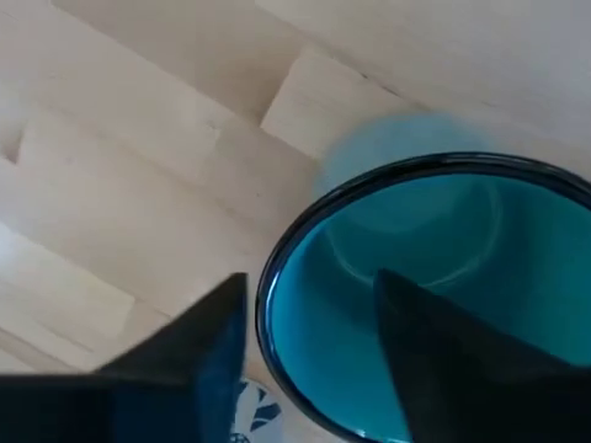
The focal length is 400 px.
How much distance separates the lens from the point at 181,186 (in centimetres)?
21.6

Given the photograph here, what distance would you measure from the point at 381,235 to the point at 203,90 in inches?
4.44

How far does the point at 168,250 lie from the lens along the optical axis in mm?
236

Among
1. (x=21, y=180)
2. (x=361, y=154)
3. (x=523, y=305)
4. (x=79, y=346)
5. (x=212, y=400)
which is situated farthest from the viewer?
(x=79, y=346)

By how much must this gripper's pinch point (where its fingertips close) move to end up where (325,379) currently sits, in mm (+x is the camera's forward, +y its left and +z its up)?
(31, -6, -37)

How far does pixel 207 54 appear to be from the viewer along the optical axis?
184mm

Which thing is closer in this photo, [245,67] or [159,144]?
[245,67]

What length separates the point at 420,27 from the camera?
169 mm

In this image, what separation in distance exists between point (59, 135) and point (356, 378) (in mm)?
195

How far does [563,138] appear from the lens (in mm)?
181

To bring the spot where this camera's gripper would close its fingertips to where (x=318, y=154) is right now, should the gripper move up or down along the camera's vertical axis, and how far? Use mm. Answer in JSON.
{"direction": "up", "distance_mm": 52}

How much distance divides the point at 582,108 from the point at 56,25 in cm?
24.2

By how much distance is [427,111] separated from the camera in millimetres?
184

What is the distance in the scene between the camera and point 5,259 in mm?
256

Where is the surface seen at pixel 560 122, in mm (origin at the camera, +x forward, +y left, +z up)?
(179, -115, 43)

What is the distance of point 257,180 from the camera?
0.21 m

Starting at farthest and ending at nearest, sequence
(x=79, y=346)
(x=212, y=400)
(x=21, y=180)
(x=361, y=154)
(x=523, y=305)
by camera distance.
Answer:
(x=79, y=346), (x=21, y=180), (x=361, y=154), (x=523, y=305), (x=212, y=400)

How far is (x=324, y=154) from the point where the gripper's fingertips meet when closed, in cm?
10.3

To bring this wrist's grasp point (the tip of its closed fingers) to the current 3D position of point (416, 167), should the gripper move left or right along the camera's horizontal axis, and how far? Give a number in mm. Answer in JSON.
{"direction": "right", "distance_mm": 26}

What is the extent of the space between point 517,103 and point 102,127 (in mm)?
200

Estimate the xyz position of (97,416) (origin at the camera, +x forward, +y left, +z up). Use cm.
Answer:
(3.5, 1.8, -1.8)

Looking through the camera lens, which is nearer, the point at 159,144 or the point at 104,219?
the point at 159,144

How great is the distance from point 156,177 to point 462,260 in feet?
0.54

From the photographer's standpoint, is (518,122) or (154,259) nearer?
(518,122)

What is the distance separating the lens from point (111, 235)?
23.6 cm

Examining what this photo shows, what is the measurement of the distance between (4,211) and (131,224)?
8.6cm

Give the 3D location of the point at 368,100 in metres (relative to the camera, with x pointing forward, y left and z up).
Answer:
(0.184, -0.033, 0.055)
